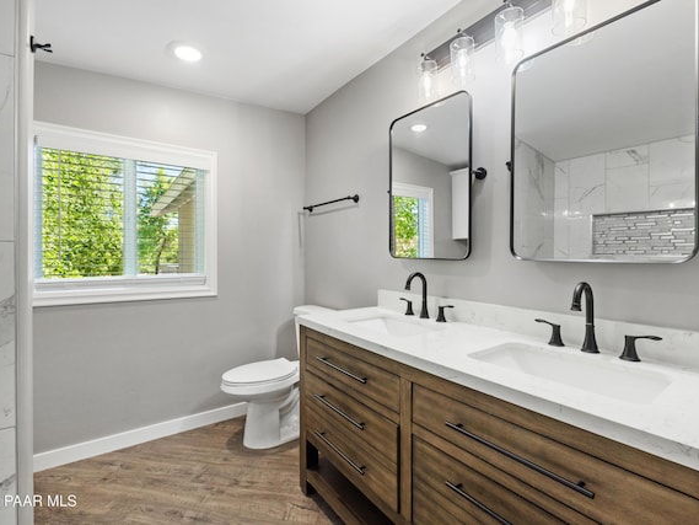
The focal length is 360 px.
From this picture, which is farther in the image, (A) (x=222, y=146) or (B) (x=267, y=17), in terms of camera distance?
(A) (x=222, y=146)

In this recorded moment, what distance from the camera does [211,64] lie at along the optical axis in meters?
2.27

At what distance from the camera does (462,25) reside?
175 cm

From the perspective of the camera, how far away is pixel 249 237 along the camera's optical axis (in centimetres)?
286

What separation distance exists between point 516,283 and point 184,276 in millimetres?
2205

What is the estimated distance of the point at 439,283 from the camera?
190 centimetres

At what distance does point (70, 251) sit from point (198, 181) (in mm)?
926

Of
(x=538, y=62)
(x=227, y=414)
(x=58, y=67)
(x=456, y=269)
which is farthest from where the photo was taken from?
(x=227, y=414)

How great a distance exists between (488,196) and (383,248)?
77 centimetres

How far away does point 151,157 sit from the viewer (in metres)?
2.48

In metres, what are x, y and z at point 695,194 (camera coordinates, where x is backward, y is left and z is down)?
(-1.06, -1.01, -0.20)

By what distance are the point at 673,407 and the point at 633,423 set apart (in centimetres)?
17

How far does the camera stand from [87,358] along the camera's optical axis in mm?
2280

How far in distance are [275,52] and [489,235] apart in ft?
5.39

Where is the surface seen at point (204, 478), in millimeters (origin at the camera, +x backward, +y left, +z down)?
(-2029, 815, 1215)

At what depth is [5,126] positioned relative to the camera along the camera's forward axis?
98cm

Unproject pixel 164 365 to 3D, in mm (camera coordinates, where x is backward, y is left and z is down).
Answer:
(-2530, 1302, 724)

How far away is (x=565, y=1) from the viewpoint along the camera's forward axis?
1.26 metres

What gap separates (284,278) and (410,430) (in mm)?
2011

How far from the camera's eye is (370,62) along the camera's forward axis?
229 cm

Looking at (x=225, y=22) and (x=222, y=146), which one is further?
(x=222, y=146)

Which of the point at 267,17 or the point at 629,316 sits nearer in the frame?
the point at 629,316

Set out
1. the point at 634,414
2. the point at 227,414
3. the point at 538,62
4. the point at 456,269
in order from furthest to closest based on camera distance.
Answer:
the point at 227,414, the point at 456,269, the point at 538,62, the point at 634,414
